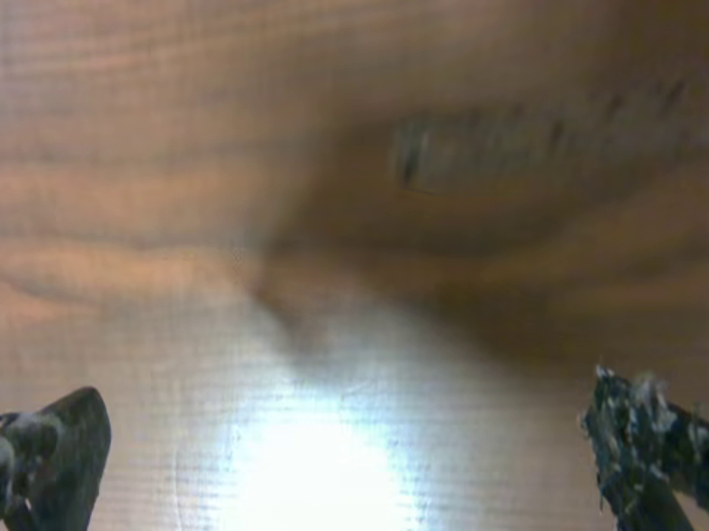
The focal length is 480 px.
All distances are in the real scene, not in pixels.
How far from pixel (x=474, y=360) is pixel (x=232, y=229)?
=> ~7.9 cm
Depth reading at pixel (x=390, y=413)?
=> ~13.7 cm
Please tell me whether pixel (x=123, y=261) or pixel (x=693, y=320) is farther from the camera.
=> pixel (x=123, y=261)
